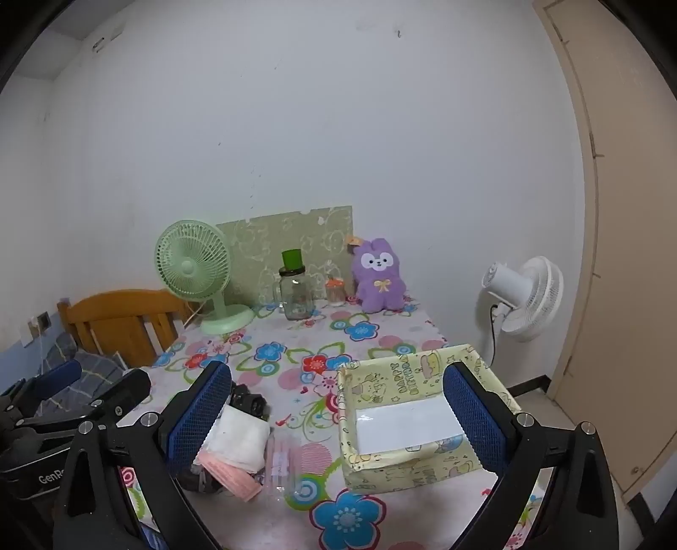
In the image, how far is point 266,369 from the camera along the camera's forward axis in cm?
50.6

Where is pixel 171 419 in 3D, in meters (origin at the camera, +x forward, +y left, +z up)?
(0.064, 0.053, -0.041)

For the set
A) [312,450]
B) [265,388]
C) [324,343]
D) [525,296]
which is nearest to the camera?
[312,450]

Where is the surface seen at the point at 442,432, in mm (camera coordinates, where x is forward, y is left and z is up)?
(298, -146, -196)

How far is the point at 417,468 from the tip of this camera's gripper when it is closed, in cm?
18.2

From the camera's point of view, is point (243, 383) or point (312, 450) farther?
point (243, 383)

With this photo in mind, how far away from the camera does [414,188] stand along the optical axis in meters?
0.733

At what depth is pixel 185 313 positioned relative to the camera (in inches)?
31.47

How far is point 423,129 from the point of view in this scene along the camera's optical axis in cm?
66.7

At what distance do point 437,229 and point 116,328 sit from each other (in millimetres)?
1321

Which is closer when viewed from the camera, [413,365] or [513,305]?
[413,365]

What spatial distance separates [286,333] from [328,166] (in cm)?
48.6

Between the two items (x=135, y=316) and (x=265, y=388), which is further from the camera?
(x=135, y=316)

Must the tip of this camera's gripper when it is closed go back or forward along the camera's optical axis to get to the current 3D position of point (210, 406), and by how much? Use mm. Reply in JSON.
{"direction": "back", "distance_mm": 46}

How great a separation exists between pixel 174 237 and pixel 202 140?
368mm

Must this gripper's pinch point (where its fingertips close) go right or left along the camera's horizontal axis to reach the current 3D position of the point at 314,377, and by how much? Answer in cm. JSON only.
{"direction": "left", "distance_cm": 4.2}

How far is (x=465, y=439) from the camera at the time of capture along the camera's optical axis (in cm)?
19.6

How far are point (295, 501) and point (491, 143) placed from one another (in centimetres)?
105.3

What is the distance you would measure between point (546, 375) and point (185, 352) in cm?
165.7

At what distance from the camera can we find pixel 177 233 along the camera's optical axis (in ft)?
1.748

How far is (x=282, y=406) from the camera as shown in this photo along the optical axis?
1.314 feet

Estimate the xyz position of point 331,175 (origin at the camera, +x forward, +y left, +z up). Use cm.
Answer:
(71.5, 1.4, 33.6)

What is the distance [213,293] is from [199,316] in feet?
0.798

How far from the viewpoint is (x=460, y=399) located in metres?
0.089

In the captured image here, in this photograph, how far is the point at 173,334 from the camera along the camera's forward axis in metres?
0.841

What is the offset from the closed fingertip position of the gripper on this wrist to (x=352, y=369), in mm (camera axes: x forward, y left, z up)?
(207, -21, -69)

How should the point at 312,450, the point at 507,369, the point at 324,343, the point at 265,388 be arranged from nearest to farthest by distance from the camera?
the point at 312,450 < the point at 265,388 < the point at 324,343 < the point at 507,369
